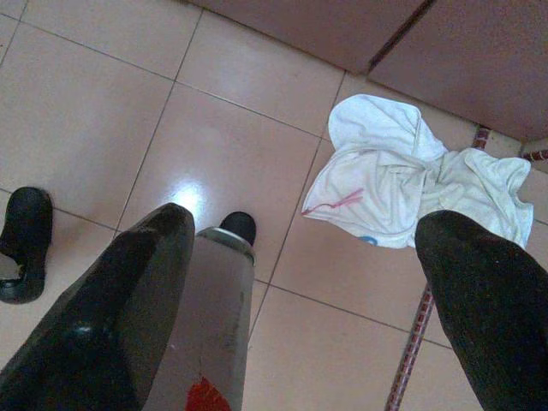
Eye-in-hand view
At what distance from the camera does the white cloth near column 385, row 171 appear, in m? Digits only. 0.66
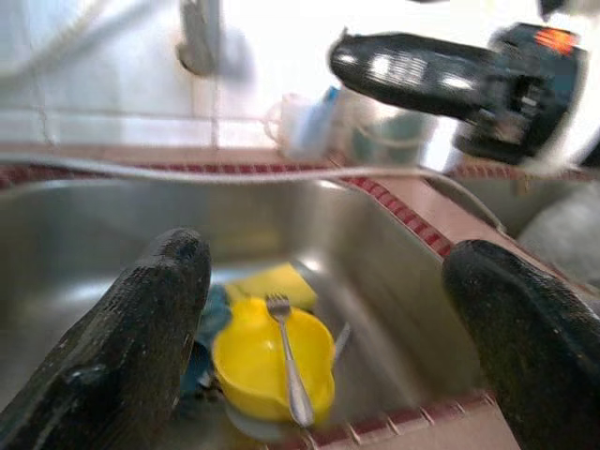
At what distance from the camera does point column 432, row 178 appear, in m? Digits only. 0.51
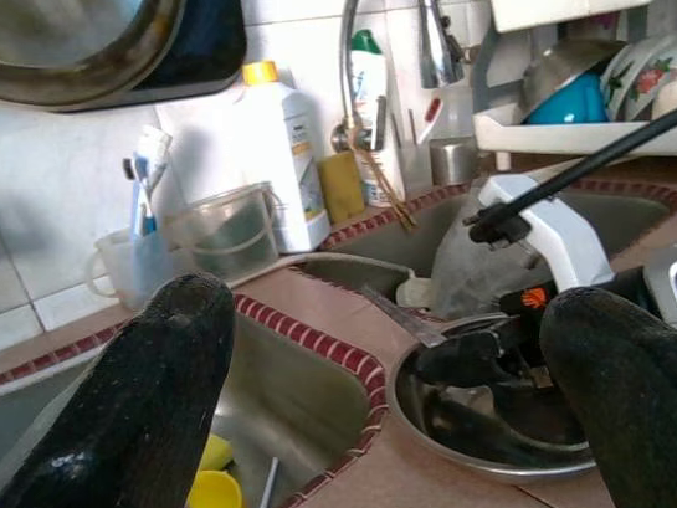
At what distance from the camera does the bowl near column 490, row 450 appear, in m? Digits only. 0.26
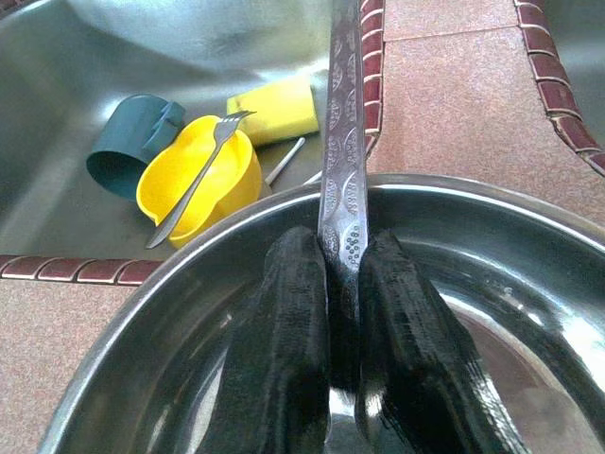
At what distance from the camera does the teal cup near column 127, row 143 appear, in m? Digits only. 0.35
